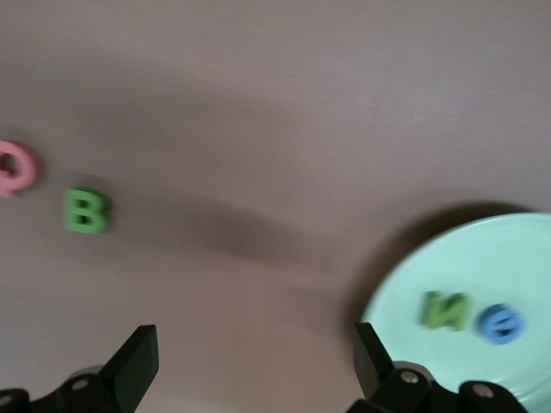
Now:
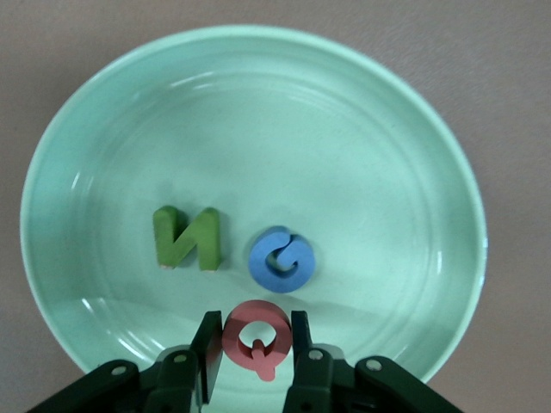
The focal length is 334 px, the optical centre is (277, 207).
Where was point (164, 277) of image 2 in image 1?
[419, 334]
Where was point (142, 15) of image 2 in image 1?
[449, 188]
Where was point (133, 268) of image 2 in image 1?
[402, 328]
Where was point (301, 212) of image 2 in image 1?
[516, 296]
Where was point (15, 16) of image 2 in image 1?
[374, 186]
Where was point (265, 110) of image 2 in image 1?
[510, 241]
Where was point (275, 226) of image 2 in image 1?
[499, 304]
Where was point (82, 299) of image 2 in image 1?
hidden
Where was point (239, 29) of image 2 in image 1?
[530, 213]
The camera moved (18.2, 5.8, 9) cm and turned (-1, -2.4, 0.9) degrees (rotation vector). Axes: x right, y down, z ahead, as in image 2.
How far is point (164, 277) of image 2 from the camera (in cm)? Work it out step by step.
Same point in image 1: (419, 334)
Lens distortion: small
Corrected for the turn = (419, 334) rotated by (1, 2.4, -0.9) degrees = (437, 327)
Disparity in x = 437 − 164 = 273 px
Pixels from centre = 437 − 277 = 160 px
Depth = (focal length × move right − pixels from centre × move ahead) ÷ disparity = (334 × 18.2 − 160 × 9) ÷ 273 = (6078.8 − 1440) ÷ 273 = 4638.8 ÷ 273 = 17.0 cm
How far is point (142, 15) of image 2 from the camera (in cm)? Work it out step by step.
Same point in image 1: (449, 188)
Lens distortion: small
Corrected for the turn = (449, 188) rotated by (1, 2.4, -0.9) degrees = (467, 179)
Disparity in x = 467 − 142 = 325 px
Pixels from centre = 467 − 277 = 190 px
Depth = (focal length × move right − pixels from centre × move ahead) ÷ disparity = (334 × 18.2 − 190 × 9) ÷ 325 = (6078.8 − 1710) ÷ 325 = 4368.8 ÷ 325 = 13.4 cm
